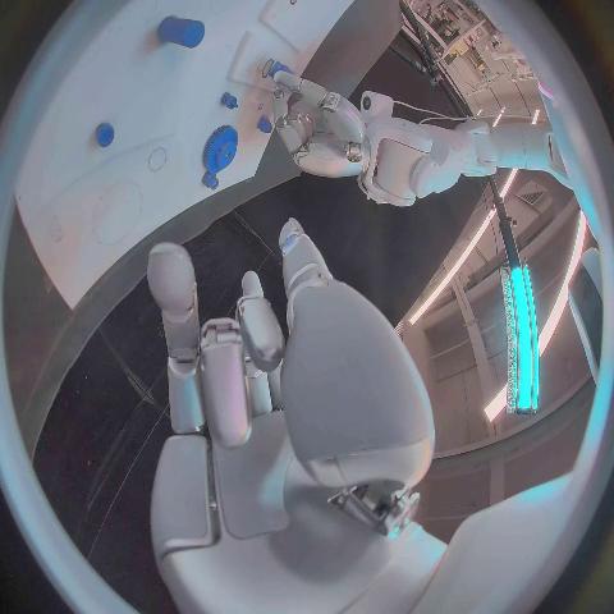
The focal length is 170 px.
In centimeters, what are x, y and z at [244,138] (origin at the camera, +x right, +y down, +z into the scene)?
(-9.4, -22.5, 22.7)

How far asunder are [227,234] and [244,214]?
0.128m

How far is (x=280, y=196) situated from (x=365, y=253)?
576 mm

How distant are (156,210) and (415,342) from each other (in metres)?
2.474

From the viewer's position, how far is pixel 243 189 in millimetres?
359

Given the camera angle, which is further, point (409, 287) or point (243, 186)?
point (409, 287)

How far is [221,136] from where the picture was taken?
16.8 centimetres

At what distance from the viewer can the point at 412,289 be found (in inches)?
42.13

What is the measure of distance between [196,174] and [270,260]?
72.0cm

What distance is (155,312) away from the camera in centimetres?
56.1

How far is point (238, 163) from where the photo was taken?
0.263m

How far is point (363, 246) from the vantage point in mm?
989

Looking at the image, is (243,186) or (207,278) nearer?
(243,186)

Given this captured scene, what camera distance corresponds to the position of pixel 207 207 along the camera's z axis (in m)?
0.275

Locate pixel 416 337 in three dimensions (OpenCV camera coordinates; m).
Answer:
(1.552, 0.327, 2.001)

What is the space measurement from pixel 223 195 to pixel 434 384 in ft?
8.905

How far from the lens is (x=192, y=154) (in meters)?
0.157

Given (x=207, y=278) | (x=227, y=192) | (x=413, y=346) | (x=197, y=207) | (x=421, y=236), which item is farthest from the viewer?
(x=413, y=346)

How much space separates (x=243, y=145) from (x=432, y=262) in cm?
125.7

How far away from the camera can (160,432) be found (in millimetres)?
457

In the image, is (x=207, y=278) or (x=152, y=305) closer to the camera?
(x=152, y=305)

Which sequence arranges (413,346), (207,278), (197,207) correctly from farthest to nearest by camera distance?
(413,346) → (207,278) → (197,207)

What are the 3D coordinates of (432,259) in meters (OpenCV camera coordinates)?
(0.909, -0.263, 0.965)
